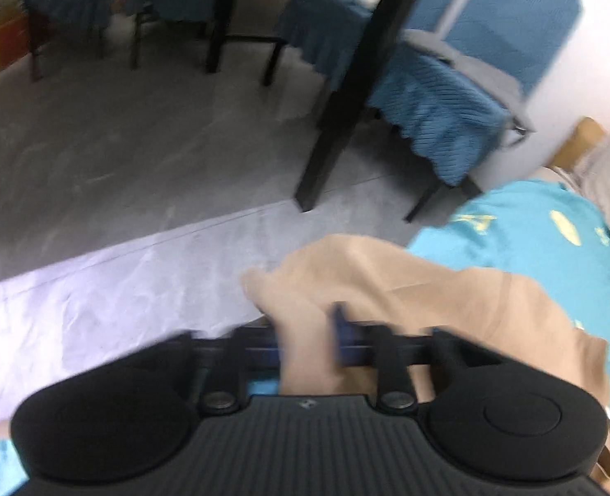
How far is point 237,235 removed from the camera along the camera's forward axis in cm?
64.3

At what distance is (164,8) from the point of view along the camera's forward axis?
0.75 meters

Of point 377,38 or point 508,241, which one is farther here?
point 377,38

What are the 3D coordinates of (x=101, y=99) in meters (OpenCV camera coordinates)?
(-0.672, -0.477, 0.755)

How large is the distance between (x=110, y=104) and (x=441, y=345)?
41.64 inches

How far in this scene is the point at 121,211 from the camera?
0.58 m

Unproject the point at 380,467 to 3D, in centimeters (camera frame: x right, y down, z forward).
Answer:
(1.3, 3.7, 4.1)

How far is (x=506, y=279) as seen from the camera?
18.9 centimetres

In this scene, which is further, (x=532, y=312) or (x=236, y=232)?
(x=236, y=232)

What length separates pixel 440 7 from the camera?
2.430 ft

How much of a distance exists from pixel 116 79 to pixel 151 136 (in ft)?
1.35

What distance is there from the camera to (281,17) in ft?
2.66

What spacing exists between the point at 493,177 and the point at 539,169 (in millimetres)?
356

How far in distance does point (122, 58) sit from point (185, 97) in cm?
46.1

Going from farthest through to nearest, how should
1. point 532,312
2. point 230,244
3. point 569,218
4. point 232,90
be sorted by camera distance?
point 232,90 > point 230,244 > point 569,218 > point 532,312

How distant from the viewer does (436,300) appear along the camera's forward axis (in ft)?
0.54

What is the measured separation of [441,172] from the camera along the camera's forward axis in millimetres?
690

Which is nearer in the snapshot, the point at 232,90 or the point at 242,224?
the point at 242,224

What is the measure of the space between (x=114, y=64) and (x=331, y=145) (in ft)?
3.31

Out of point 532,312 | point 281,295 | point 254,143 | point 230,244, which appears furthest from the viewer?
point 254,143

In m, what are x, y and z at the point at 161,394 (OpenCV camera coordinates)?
(-0.031, 0.032, 0.055)

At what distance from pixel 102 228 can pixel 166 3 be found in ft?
2.72

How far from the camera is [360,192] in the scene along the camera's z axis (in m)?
0.84
